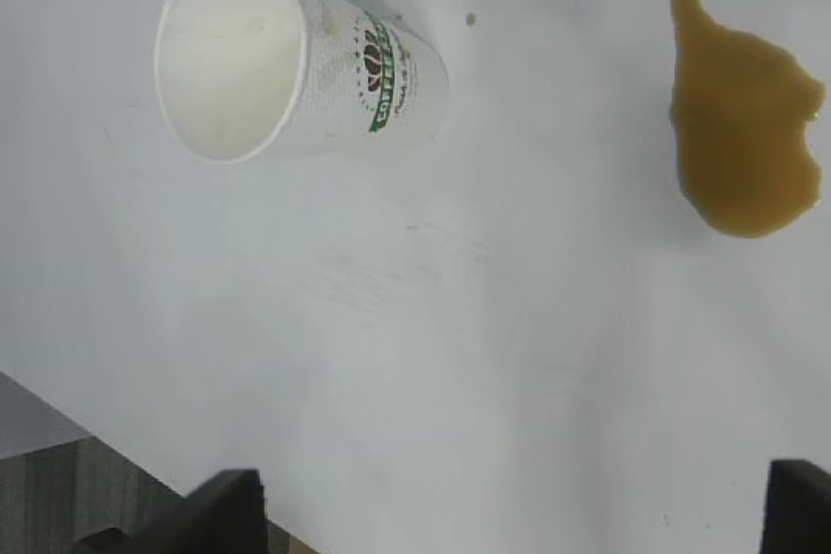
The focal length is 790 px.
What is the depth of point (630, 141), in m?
0.352
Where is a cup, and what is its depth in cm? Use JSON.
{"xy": [270, 65], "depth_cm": 33.6}
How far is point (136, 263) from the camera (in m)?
0.519
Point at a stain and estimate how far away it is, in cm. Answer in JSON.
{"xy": [745, 106], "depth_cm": 32.1}
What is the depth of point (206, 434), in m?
0.498
